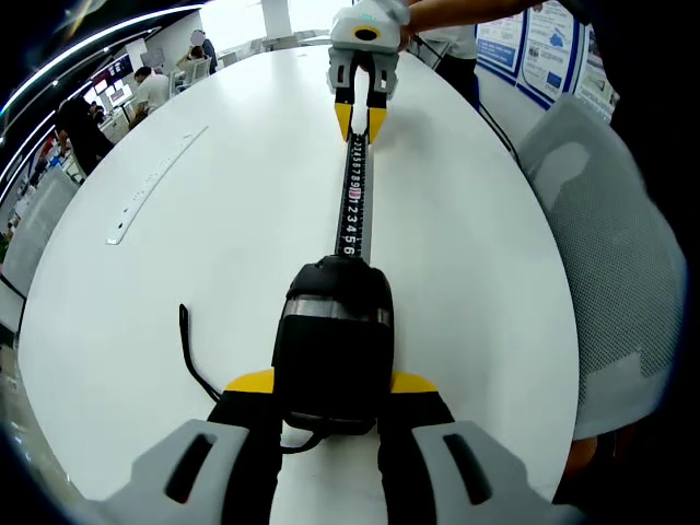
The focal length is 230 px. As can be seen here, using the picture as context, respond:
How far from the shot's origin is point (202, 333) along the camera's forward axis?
161mm

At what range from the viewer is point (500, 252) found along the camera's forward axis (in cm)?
18.7

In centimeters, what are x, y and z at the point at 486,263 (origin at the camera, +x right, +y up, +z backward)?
(13.6, 0.5, -18.1)

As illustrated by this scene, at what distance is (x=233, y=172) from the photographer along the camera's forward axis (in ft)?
0.85

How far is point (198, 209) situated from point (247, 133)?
0.17 m

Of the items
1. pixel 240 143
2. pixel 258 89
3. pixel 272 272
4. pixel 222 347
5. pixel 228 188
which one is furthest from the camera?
pixel 258 89

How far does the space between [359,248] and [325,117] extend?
272 millimetres

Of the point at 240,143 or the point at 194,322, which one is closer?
the point at 194,322

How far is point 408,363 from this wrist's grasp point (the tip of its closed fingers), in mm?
55

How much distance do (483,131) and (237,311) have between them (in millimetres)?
479

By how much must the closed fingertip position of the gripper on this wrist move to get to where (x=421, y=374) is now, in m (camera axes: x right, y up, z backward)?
(0.055, -0.015, -0.026)

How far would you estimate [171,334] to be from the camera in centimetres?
15.9

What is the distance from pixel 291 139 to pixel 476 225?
0.27 m

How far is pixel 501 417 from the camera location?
0.382 feet

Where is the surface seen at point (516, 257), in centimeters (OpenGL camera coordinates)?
(18.1, 1.1, -18.3)

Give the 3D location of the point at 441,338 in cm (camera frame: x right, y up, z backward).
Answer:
(7.6, -5.1, -15.3)

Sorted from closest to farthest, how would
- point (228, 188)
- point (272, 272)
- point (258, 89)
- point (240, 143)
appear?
1. point (272, 272)
2. point (228, 188)
3. point (240, 143)
4. point (258, 89)

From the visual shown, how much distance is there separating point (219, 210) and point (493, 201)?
315 millimetres

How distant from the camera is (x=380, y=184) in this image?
23.2cm

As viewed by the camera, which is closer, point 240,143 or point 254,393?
point 254,393

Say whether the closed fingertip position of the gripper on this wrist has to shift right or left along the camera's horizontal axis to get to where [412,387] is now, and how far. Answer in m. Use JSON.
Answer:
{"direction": "right", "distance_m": 0.029}

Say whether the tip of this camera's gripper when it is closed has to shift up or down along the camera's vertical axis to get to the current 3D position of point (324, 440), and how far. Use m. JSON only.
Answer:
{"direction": "down", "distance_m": 0.055}

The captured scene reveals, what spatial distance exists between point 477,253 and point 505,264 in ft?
0.11

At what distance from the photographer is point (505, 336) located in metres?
0.15

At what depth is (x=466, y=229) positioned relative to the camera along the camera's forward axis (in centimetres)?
20.0

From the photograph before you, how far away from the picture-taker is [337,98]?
229 mm

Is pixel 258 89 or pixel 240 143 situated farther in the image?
pixel 258 89
